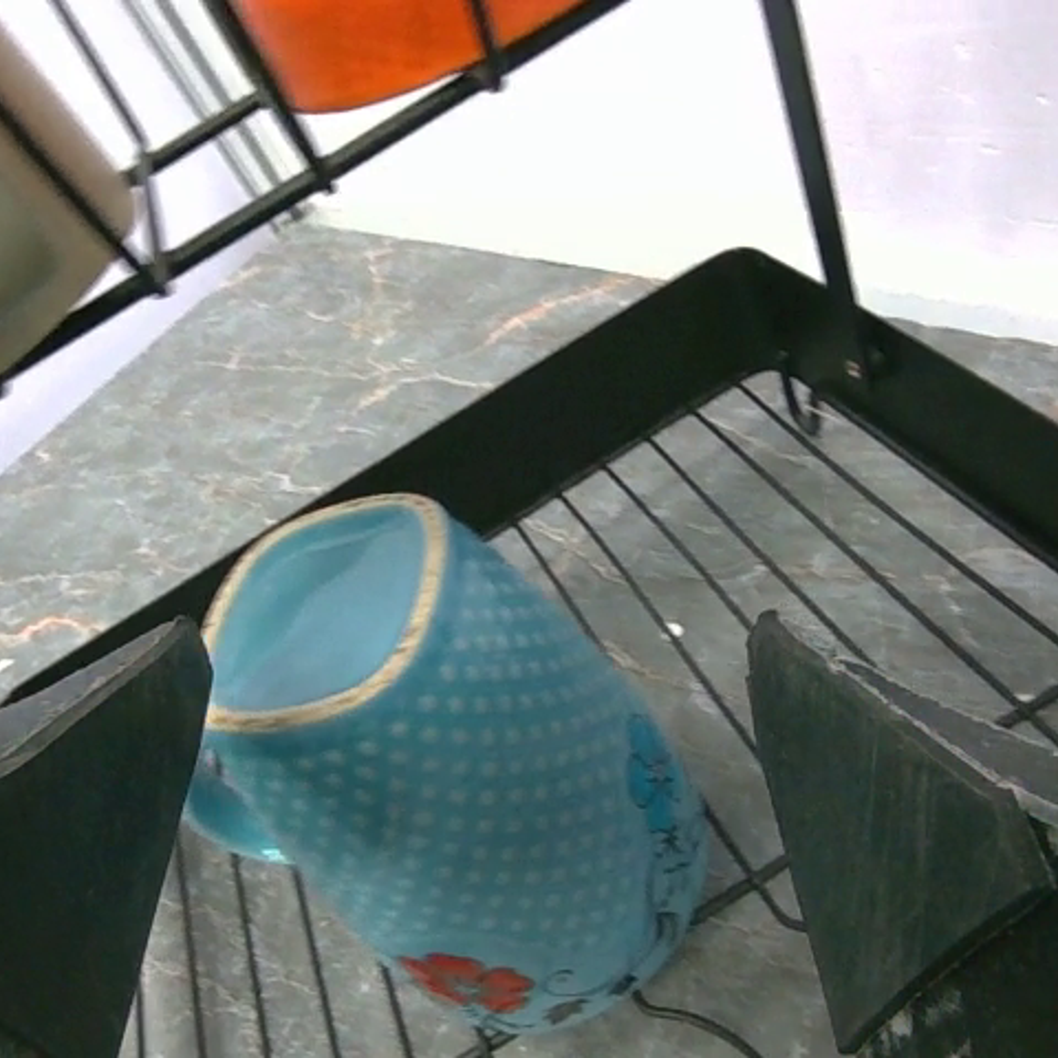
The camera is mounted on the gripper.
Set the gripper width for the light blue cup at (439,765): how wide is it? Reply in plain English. To grasp the light blue cup at (439,765), the gripper must open about 69 mm.
